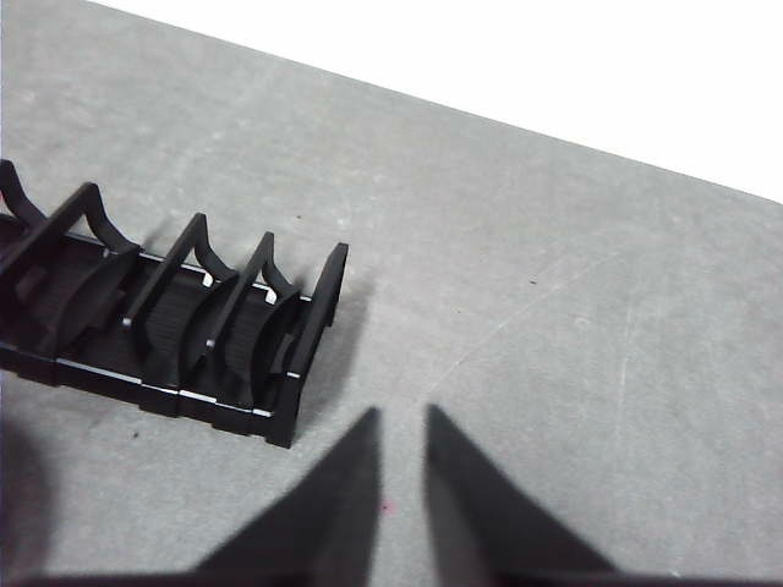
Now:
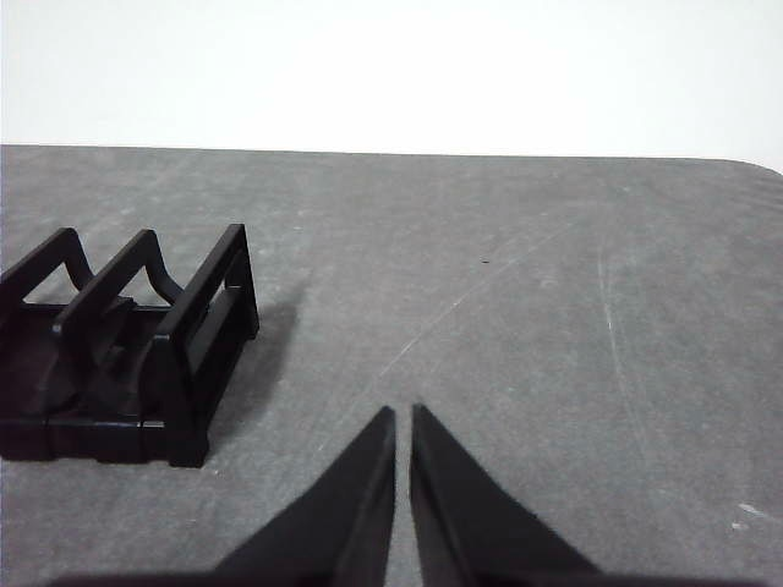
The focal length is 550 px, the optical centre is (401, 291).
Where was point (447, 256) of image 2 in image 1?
[501, 266]
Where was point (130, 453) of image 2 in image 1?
[238, 427]
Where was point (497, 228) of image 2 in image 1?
[550, 242]
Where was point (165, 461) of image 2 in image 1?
[262, 437]
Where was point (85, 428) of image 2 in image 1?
[209, 404]
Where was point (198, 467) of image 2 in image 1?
[287, 448]
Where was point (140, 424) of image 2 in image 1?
[251, 411]
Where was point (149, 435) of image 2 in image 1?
[257, 420]
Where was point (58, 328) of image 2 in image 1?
[211, 343]
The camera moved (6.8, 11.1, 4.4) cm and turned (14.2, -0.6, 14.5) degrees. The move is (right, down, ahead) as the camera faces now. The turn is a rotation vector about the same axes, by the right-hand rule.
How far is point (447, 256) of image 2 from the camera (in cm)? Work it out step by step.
Match in image 1: (501, 266)
Lens distortion: small
Corrected for the turn = (501, 266) rotated by (-14.2, 0.6, -14.5) degrees = (516, 377)
Shift in y = 377 - 256 = 121 px
Pixels from centre = 377 - 291 = 86 px
Depth = (focal length * move down - pixels from centre * move ahead) / shift = (550 * 11.1 - 86 * 4.4) / 121 = (6105 - 378.4) / 121 = 5726.6 / 121 = 47.3 cm
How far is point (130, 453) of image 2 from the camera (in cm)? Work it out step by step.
Match in image 1: (238, 427)
Lens distortion: small
Corrected for the turn = (238, 427) rotated by (-14.2, 0.6, -14.5) degrees = (289, 624)
Shift in y = 624 - 453 = 171 px
Pixels from centre = 624 - 291 = 333 px
Depth = (focal length * move down - pixels from centre * move ahead) / shift = (550 * 11.1 - 333 * 4.4) / 171 = (6105 - 1465.2) / 171 = 4639.8 / 171 = 27.1 cm
